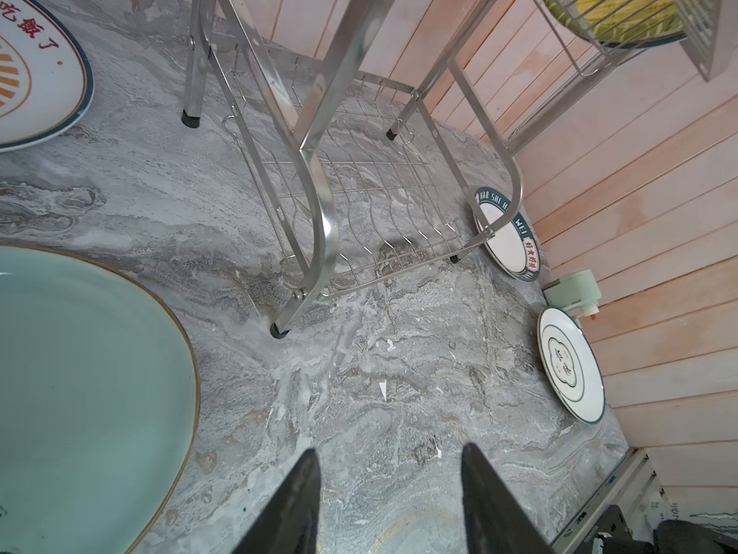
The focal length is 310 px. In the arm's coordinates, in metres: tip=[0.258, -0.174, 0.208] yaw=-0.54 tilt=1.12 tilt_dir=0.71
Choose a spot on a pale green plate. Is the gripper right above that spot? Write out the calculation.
Pale green plate: pixel (61, 383)
Where the gripper would land: (241, 483)
Gap right in the image ≈ -0.124 m
Gap up in the image ≈ 0.051 m
Image right, in the arm's axes = (cos(yaw), sin(yaw)) = (cos(-0.54), sin(-0.54)) = (0.858, -0.514)
Image up, in the arm's axes = (-sin(yaw), cos(yaw)) = (0.514, 0.858)
Move = gap right × image right + gap up × image up = -0.124 × (0.858, -0.514) + 0.051 × (0.514, 0.858) = (-0.080, 0.107) m
Target = tip + move = (0.258, -0.174) + (-0.080, 0.107) = (0.178, -0.067) m
Length of the move = √((-0.080)² + 0.107²) = 0.134 m
Lined up (within 0.02 m)? 0.134 ≥ 0.02, so no
